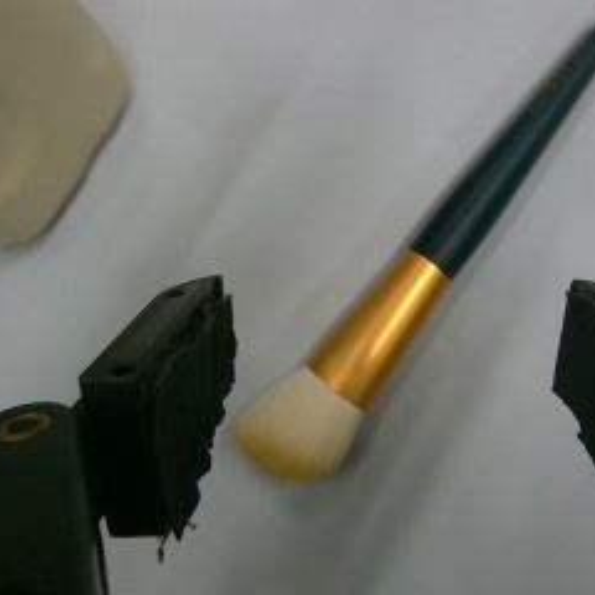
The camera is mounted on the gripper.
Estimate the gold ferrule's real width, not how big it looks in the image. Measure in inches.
roughly 0.7 in
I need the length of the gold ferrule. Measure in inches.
Somewhere around 1.8 in.
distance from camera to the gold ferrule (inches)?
The camera is 6.0 in from the gold ferrule.
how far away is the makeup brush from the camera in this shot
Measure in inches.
That's 5.9 in.
